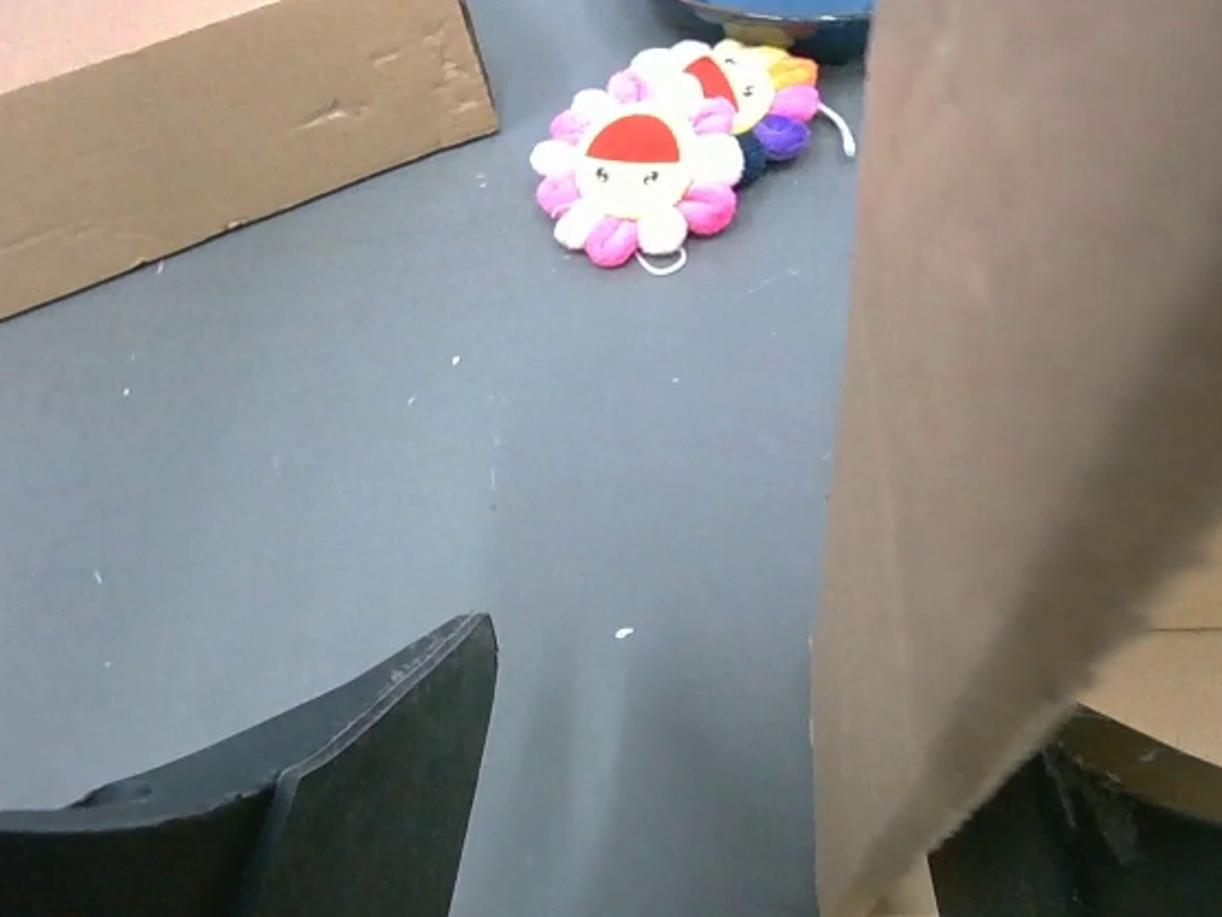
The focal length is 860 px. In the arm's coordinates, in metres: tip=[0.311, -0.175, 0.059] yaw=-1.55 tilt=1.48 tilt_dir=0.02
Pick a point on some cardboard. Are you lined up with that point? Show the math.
Cardboard: pixel (141, 126)
Going straight down, the gripper lands at: (705, 730)
Gap right in the picture ≈ -0.172 m
Gap up in the picture ≈ 0.184 m
Picture right, in the arm's axes = (cos(yaw), sin(yaw)) = (cos(-1.55), sin(-1.55)) = (0.021, -1.000)
Picture up, in the arm's axes = (-sin(yaw), cos(yaw)) = (1.000, 0.021)
Move = gap right × picture right + gap up × picture up = -0.172 × (0.021, -1.000) + 0.184 × (1.000, 0.021) = (0.180, 0.176) m
Goal = tip + move = (0.311, -0.175) + (0.180, 0.176) = (0.491, 0.001) m
Distance to move = √(0.180² + 0.176²) = 0.252 m
Lined up (within 0.02 m)? 0.252 ≥ 0.02, so no
